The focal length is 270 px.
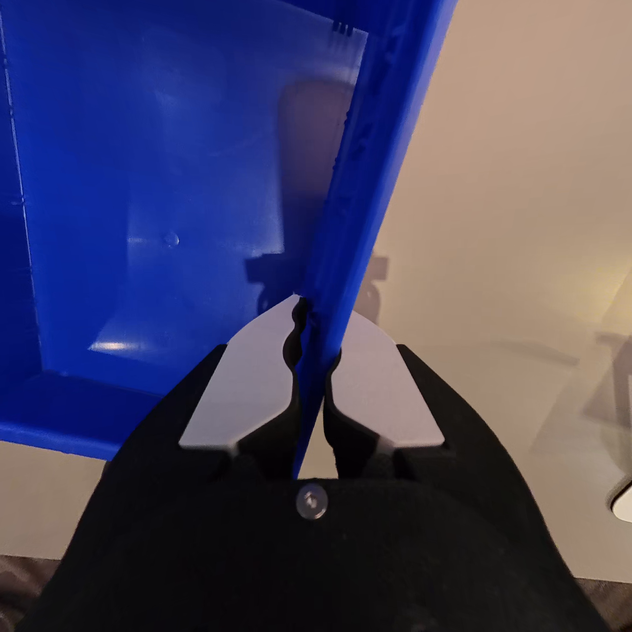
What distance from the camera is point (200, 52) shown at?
137 millimetres

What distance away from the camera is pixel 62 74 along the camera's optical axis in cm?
14.1

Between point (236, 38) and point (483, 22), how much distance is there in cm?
12.8

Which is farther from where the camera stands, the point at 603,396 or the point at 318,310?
the point at 603,396

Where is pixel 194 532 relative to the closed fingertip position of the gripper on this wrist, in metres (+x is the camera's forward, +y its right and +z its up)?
(-0.099, -0.020, -0.044)

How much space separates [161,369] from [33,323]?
0.294ft

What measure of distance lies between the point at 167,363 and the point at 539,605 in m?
0.224

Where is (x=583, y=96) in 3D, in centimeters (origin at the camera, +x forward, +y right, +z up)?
(14.8, 15.0, 12.2)

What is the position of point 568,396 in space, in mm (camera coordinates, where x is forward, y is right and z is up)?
(257, 244, -78)

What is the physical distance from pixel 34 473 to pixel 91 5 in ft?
1.201

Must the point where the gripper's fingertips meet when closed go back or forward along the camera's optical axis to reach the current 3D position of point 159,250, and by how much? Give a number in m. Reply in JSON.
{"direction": "forward", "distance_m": 0.030}

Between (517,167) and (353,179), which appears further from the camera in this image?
(517,167)

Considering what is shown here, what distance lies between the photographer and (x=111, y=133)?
151 millimetres

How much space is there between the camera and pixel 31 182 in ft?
0.525

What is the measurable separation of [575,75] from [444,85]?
0.232 ft

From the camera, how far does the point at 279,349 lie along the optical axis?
94 millimetres

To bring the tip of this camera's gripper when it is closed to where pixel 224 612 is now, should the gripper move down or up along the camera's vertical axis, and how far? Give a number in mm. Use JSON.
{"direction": "down", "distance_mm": 49}

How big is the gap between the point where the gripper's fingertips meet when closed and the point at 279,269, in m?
0.047

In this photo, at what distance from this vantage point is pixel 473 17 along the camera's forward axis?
0.137 m

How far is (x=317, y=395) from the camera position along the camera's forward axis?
0.336ft

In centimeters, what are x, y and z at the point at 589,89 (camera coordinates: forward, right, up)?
(14.7, 15.1, 12.6)

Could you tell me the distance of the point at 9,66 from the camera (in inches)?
5.51

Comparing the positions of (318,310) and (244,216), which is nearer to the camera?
(318,310)

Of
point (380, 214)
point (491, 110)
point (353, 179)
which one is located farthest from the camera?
point (491, 110)

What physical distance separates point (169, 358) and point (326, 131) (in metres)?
0.189

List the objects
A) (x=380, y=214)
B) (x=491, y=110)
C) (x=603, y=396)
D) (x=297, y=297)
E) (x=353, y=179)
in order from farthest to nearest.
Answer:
(x=603, y=396) > (x=491, y=110) > (x=297, y=297) > (x=353, y=179) > (x=380, y=214)

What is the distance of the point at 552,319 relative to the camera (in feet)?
0.645
